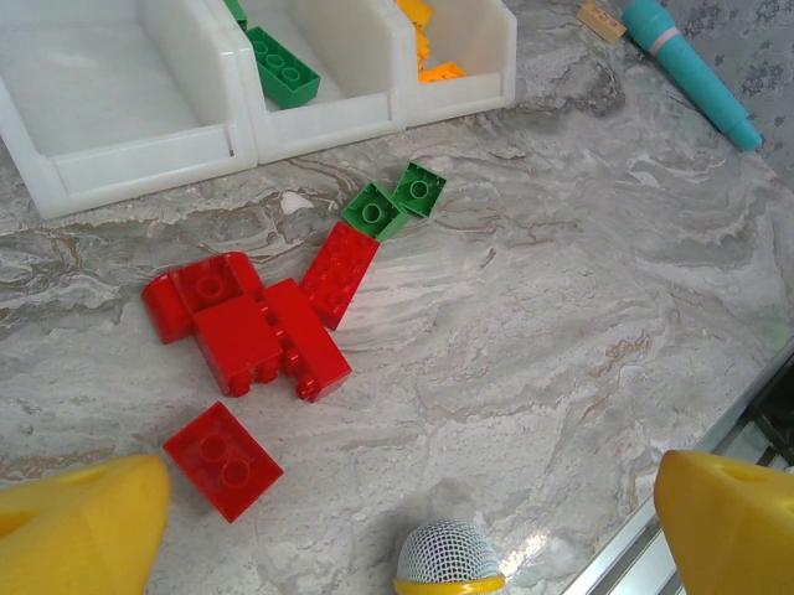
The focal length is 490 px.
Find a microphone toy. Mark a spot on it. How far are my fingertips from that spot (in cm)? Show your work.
Where the fingertips would meet: pixel (409, 481), depth ≈ 9.3 cm
Microphone toy: pixel (449, 558), depth ≈ 21.8 cm
Forward = object depth - fingertip depth = 21.8 - 9.3 = 12.5 cm
Right of the fingertips ≈ 2.0 cm
Down from the fingertips ≈ 8.2 cm
Straight-line distance = √(forward² + right² + down²) = √(12.5² + 2.0² + 8.2²) = 15.1 cm
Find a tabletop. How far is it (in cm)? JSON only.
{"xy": [597, 322], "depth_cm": 37.9}
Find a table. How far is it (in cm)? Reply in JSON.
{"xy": [558, 310], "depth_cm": 37.1}
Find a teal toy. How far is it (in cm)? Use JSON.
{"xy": [689, 62], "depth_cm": 58.8}
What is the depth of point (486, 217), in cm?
39.1
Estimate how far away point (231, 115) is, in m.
0.29
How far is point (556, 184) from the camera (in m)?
0.44
